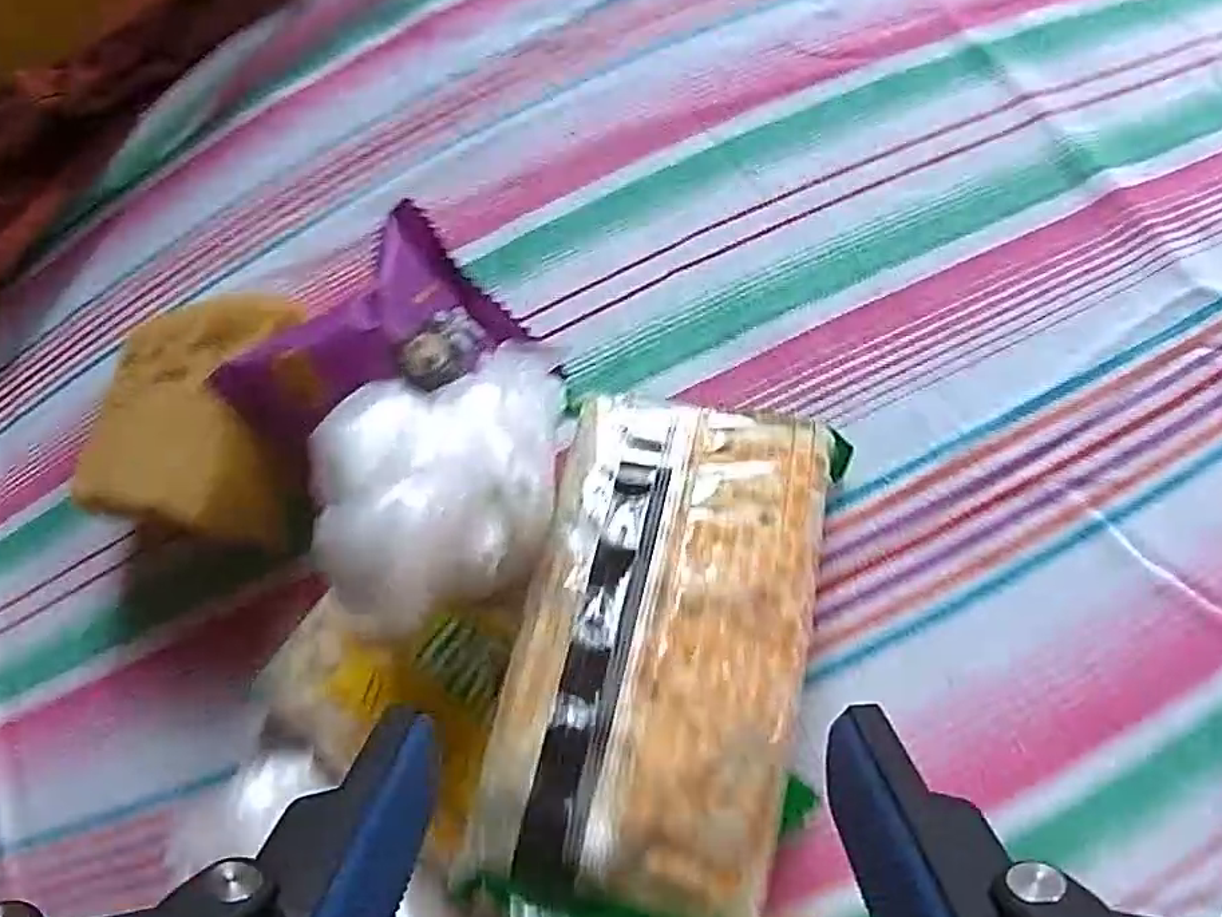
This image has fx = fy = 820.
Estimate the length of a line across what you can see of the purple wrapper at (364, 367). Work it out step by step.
Real size ~ 5.9 cm
Edge pixels: (273, 450), (467, 276)
Size in pixels = sqrt((467 - 273)**2 + (450 - 276)**2) = 261 px
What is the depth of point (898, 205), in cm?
18.9
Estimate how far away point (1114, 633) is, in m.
0.145
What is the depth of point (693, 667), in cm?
13.1
